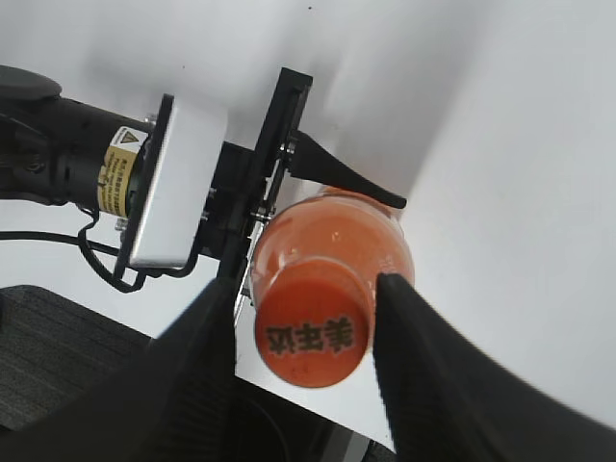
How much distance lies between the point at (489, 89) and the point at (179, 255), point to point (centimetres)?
Around 23.9 centimetres
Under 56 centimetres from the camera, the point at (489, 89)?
Yep
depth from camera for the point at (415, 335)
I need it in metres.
Around 0.088 metres
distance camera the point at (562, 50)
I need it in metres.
Around 0.312 metres
